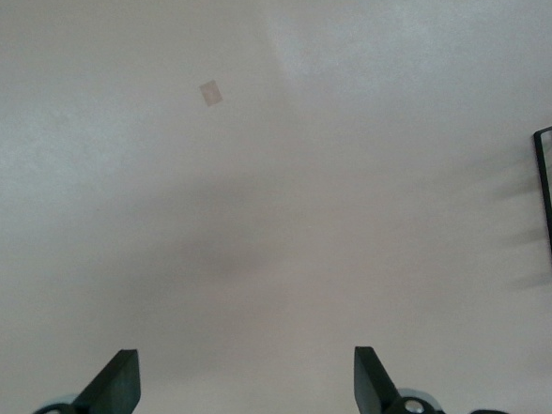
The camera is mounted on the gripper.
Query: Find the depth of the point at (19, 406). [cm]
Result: The point at (19, 406) sits about 66.2 cm away.
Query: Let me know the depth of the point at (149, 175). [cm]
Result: Around 54.1 cm.
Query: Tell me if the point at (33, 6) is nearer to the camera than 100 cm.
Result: Yes
